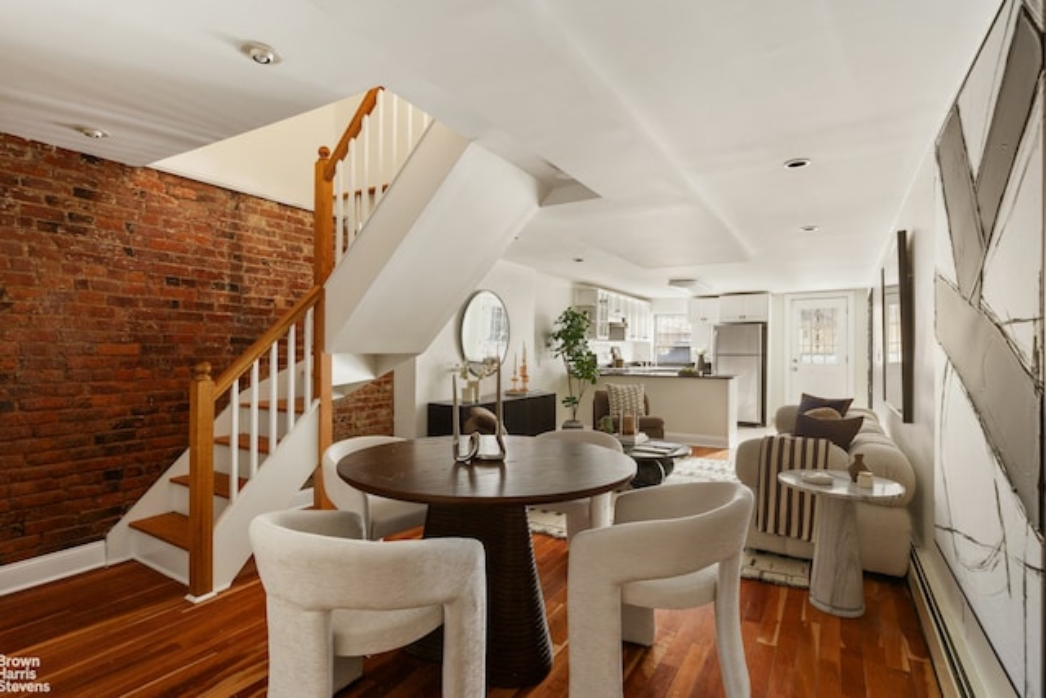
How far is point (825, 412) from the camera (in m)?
4.15
